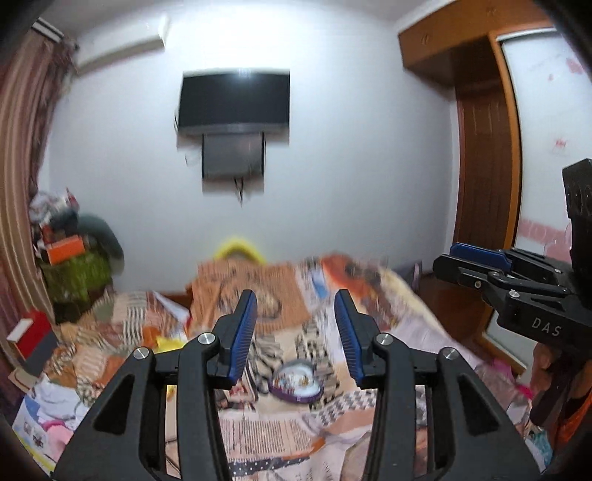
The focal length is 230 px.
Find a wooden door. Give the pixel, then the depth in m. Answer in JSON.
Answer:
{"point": [481, 192], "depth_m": 1.55}
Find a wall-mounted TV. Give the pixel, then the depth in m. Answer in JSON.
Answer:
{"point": [232, 99], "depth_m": 1.22}
